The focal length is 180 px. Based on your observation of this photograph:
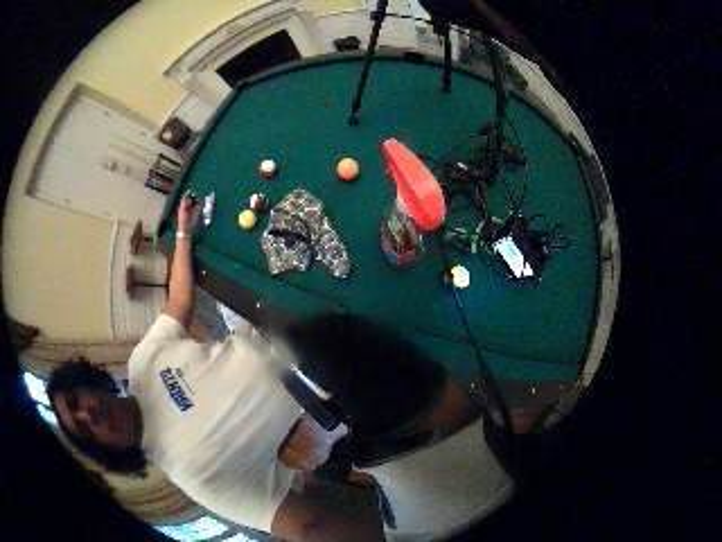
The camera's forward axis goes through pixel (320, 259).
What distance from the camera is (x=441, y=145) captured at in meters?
0.369

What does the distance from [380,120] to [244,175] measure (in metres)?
0.525

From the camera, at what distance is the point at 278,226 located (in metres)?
0.374

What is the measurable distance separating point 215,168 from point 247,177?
282mm

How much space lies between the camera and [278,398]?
1.381 ft

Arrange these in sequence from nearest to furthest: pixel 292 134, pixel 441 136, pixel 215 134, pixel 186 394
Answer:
pixel 186 394
pixel 441 136
pixel 292 134
pixel 215 134

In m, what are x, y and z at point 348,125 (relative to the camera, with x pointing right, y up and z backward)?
(0.095, 0.447, -0.487)

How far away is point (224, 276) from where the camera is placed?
0.518m

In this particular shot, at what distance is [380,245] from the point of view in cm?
39.7

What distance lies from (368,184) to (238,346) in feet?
2.035

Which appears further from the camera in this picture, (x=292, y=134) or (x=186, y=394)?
(x=292, y=134)

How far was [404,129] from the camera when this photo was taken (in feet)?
1.363

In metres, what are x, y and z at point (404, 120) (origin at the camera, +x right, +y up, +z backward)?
(0.267, 0.436, -0.420)

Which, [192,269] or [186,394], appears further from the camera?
[192,269]

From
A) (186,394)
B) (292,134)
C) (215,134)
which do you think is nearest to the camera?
(186,394)

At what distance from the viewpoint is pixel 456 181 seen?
0.335m

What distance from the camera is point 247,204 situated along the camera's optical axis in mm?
571

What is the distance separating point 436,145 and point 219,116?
1.224m

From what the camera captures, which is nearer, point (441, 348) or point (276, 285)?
point (441, 348)

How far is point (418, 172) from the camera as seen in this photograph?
131 mm

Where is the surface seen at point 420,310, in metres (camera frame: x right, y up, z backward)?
(0.221, -0.113, -0.342)

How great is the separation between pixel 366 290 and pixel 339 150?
418 mm

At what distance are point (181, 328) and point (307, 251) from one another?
503 mm
